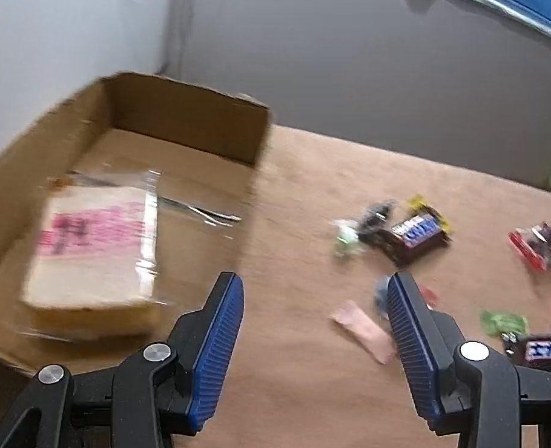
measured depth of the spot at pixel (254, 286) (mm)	258
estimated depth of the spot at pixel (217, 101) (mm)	309
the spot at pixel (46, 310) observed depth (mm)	170
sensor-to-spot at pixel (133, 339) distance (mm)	203
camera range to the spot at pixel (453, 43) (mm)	674
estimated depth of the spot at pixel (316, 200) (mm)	331
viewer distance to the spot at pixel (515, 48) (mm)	655
